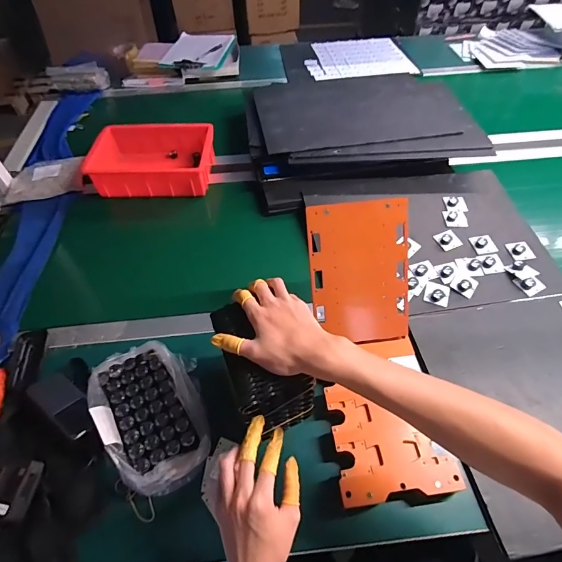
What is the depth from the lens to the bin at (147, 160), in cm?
90.6
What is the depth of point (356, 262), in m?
0.584
